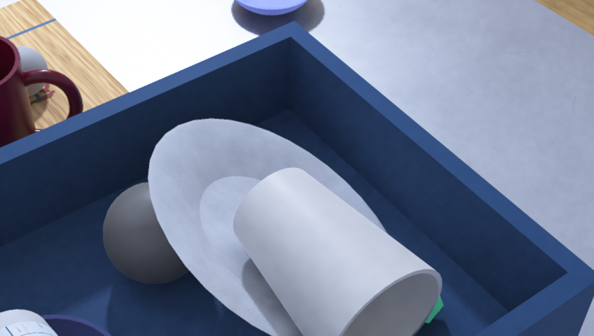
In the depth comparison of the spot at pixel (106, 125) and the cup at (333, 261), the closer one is the cup at (333, 261).
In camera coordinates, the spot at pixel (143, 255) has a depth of 61.3cm.
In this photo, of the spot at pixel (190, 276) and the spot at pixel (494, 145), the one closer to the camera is the spot at pixel (190, 276).
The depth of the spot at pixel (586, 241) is 69.7cm.
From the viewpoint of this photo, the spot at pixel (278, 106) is 77.1cm away.
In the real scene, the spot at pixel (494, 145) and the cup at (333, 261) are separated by 27.8cm, point to point.
